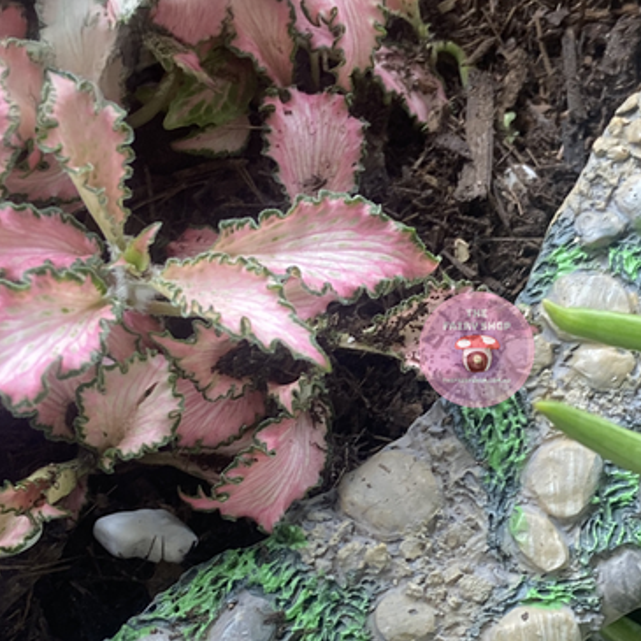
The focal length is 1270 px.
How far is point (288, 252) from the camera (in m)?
0.214
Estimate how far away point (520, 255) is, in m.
0.251
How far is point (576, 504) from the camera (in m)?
0.218
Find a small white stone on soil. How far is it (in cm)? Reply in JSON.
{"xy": [144, 536], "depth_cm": 23.5}
